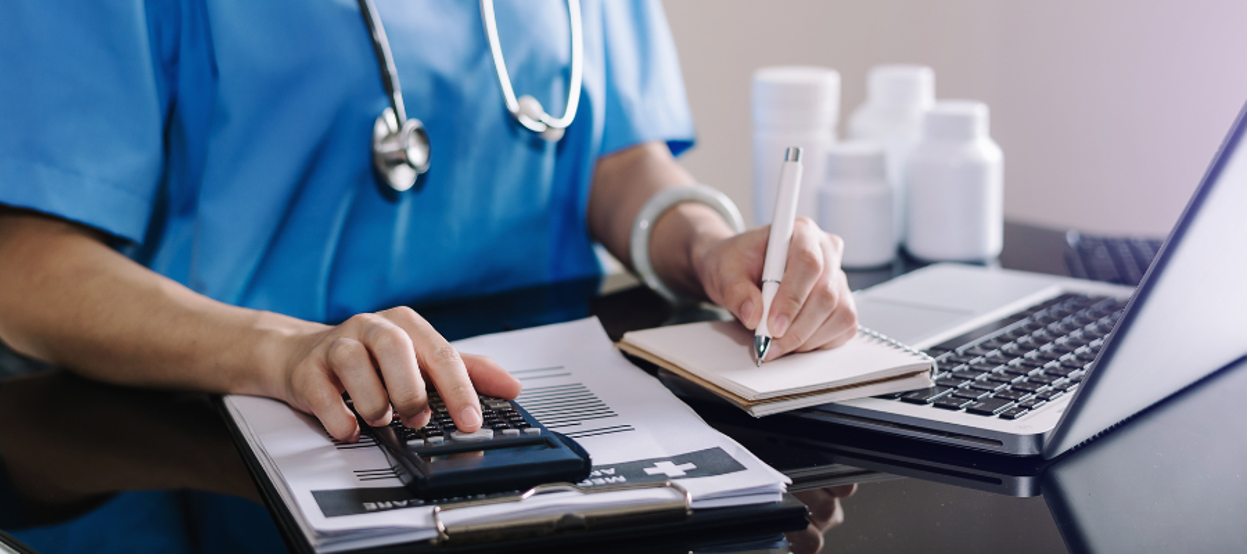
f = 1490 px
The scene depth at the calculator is 29 inches.
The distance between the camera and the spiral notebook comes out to 34 inches.
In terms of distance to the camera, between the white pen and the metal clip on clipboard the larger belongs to the white pen.
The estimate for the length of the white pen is 6 inches.
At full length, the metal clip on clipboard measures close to 5 inches.
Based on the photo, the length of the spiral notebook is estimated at 7 inches.
